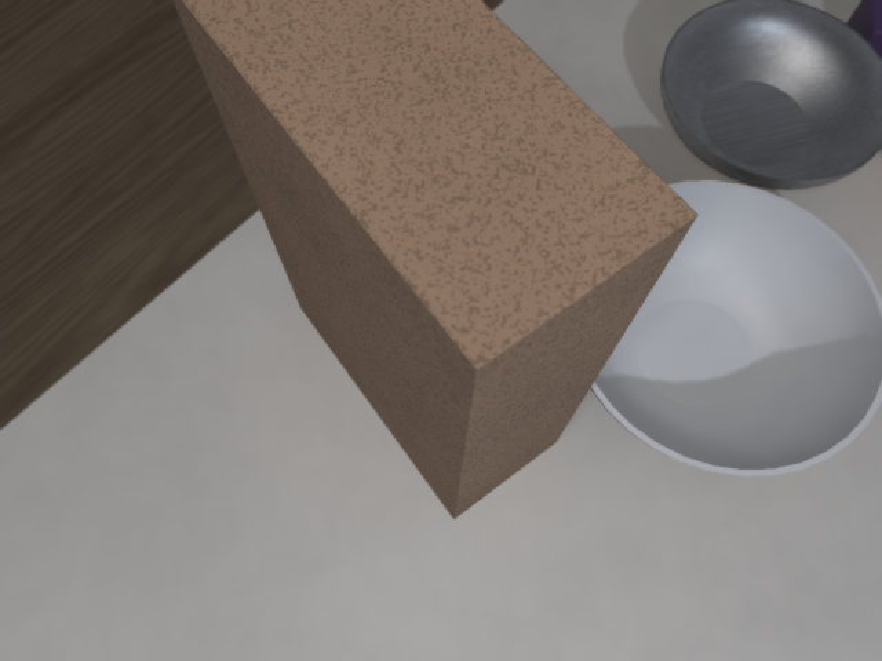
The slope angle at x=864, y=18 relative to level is 90°.
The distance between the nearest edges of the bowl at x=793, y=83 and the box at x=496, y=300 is 17.3 cm.
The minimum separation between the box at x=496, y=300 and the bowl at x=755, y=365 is 1.6 cm.
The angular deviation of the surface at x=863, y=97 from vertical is 39°.
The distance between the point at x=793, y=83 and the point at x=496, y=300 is 42.1 cm.
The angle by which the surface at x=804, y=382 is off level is 45°.
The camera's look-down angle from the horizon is 67°.
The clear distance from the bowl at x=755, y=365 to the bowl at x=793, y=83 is 2.5 cm.
